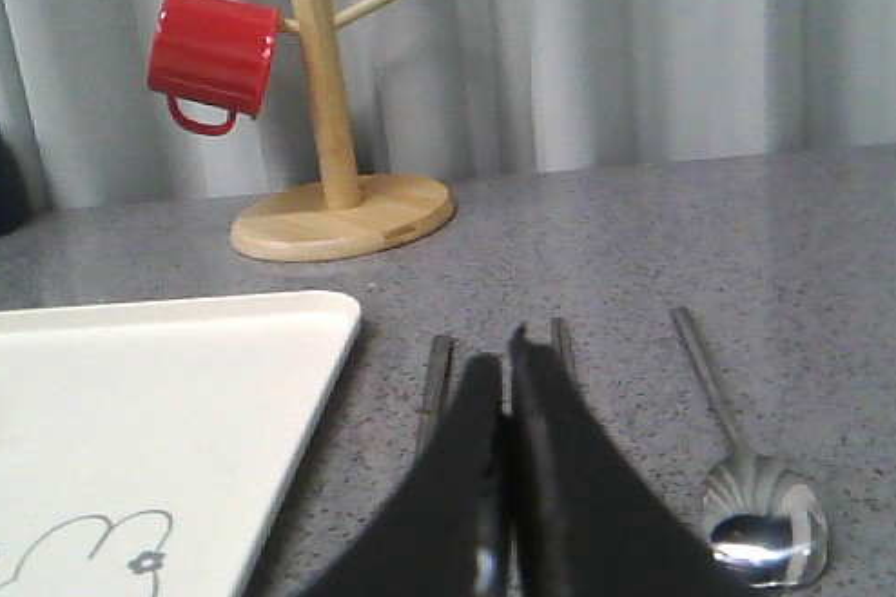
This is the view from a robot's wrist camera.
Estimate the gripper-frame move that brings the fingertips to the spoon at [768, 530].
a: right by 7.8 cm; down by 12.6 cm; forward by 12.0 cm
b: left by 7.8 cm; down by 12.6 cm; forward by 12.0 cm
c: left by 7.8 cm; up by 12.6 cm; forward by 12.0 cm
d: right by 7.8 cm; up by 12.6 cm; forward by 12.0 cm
a
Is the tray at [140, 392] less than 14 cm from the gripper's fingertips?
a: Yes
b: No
b
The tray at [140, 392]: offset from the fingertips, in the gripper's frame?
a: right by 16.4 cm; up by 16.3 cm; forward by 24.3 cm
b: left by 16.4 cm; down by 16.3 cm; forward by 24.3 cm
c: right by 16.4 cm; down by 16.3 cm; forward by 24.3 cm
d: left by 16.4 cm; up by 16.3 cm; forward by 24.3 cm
b
